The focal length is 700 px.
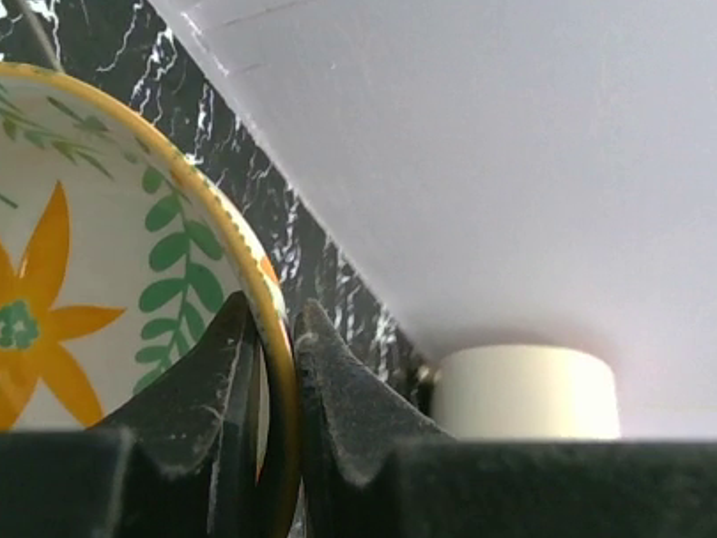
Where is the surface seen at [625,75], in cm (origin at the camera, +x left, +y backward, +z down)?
(-20.2, -53.8, -14.8)

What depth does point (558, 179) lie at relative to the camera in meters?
0.646

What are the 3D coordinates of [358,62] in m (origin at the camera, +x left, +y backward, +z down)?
(0.000, -0.542, -0.163)

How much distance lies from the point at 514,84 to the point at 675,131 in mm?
142

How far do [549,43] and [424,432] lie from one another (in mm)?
493

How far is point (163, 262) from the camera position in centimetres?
16.6

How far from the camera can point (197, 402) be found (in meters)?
0.087

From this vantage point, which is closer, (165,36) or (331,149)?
(165,36)

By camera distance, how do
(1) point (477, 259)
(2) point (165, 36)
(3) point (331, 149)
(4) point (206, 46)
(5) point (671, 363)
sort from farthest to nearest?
1. (5) point (671, 363)
2. (1) point (477, 259)
3. (3) point (331, 149)
4. (4) point (206, 46)
5. (2) point (165, 36)

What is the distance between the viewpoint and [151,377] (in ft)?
0.564

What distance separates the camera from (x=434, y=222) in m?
0.716

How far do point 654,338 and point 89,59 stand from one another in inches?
28.92

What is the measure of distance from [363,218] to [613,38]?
300 mm

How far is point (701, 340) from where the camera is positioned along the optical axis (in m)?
0.873

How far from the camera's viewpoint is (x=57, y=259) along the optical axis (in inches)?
6.74

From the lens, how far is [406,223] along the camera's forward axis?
2.370ft

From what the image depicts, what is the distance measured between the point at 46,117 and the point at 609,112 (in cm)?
51.4

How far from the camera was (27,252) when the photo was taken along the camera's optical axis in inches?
6.74

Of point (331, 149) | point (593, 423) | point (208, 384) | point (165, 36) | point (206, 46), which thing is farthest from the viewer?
point (593, 423)

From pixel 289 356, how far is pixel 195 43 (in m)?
0.467

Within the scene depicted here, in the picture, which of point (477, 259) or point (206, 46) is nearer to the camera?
point (206, 46)

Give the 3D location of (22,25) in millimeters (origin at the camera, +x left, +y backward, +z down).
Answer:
(189, -363, -136)

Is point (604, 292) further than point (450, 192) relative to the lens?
Yes
